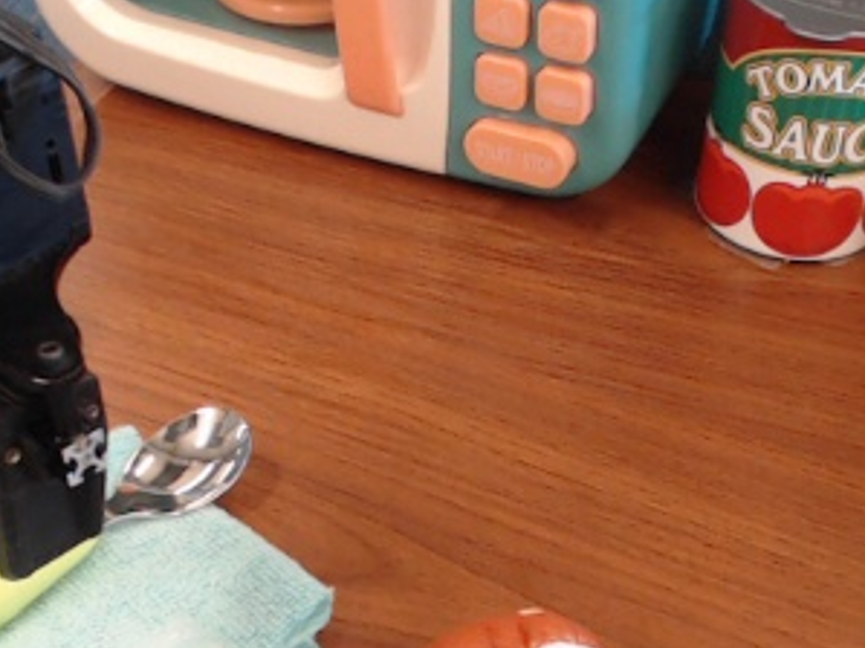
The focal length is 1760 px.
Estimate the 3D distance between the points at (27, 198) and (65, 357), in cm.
4.0
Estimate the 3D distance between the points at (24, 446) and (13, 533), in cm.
2.5
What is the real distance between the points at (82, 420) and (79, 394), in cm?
0.7
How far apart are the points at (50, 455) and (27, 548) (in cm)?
3.1
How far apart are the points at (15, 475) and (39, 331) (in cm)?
3.1
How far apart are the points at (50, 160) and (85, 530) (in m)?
0.09
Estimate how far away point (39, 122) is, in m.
0.36
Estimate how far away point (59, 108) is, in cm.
36.1
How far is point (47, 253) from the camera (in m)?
0.38
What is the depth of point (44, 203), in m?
0.37
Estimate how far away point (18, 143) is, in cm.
35.8
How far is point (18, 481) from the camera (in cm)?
36.9
